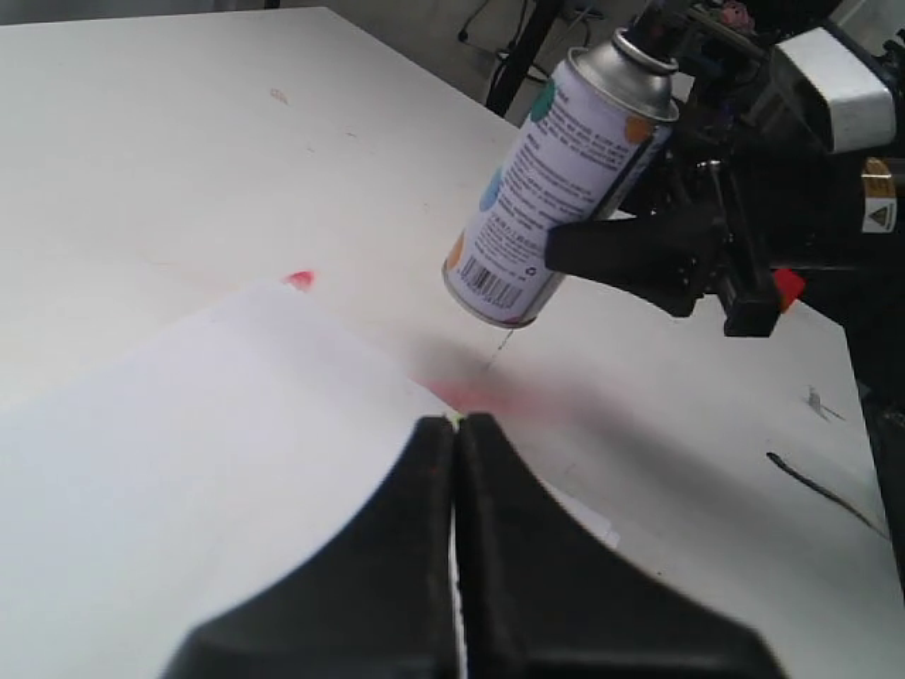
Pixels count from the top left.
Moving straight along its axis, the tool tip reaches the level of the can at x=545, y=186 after 20 cm.
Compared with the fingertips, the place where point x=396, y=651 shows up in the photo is lower.
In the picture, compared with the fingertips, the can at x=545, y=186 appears higher.
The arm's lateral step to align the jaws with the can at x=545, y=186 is 4 cm to the right.
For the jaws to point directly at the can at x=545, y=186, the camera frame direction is up.
